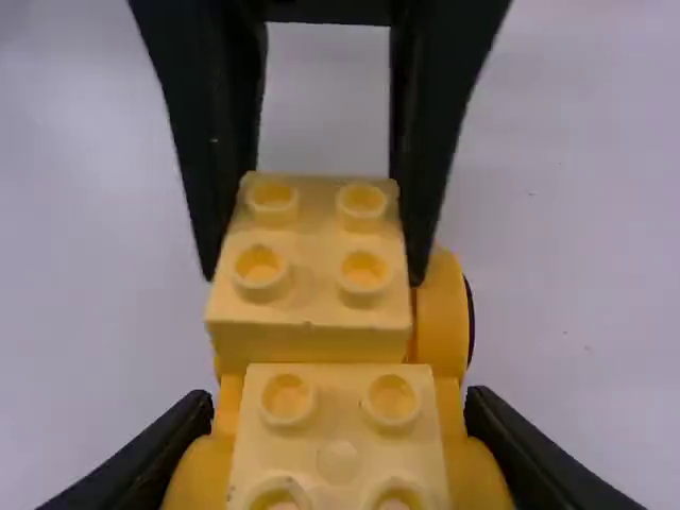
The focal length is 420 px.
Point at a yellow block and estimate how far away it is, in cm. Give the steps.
Position in the image: (334, 436)
Endpoints: (237, 437), (439, 437)
Apparent span = 439 − 237 = 202 px
True span ≈ 3.1 cm
Depth = focal length × true span / apparent span = 420 × 3.1 / 202 = 6.4 cm
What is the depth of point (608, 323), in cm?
12.5
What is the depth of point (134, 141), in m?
0.182
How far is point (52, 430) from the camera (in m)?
0.104
